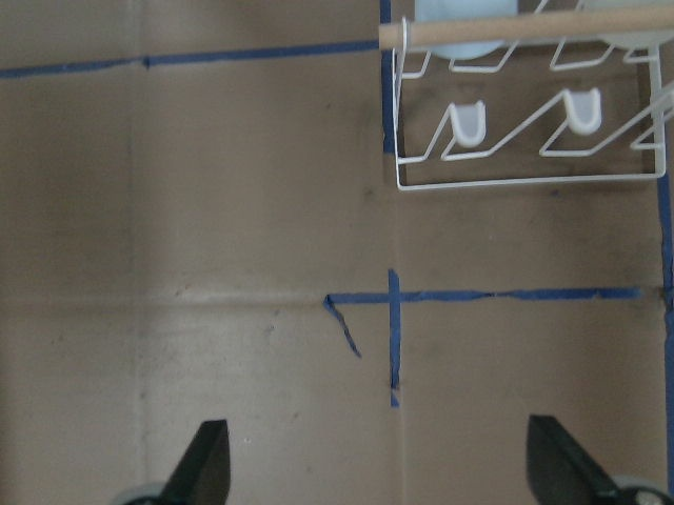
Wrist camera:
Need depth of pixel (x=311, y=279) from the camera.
45.8cm from the camera.

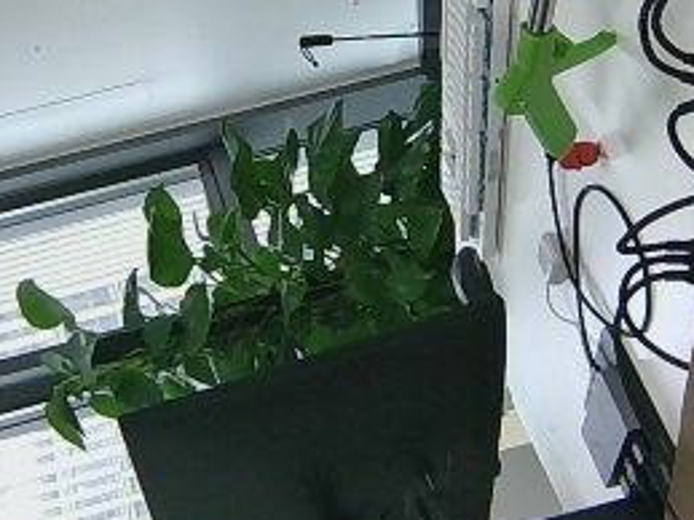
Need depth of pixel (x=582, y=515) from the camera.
115.7cm from the camera.

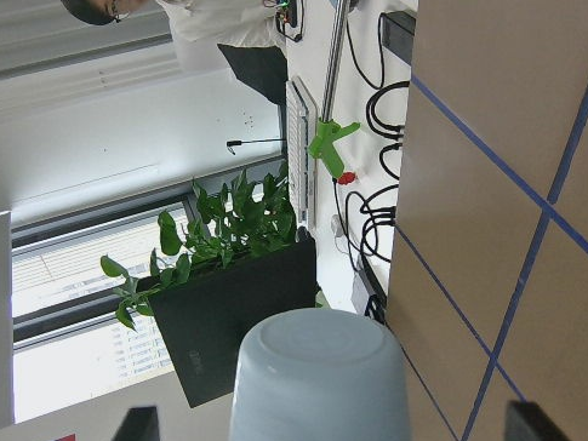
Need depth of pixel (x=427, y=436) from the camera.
94.5cm from the camera.

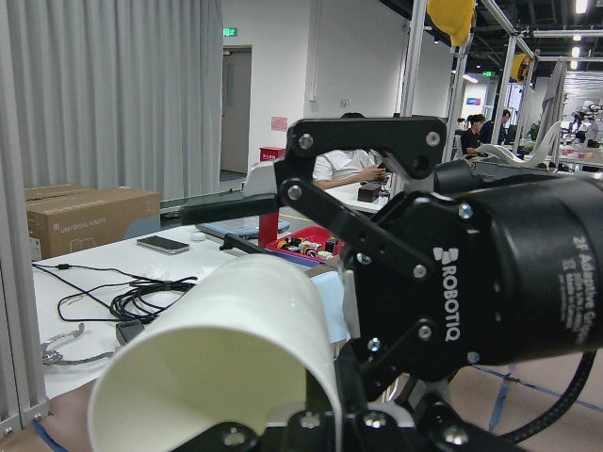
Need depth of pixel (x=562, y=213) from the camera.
16.7cm from the camera.

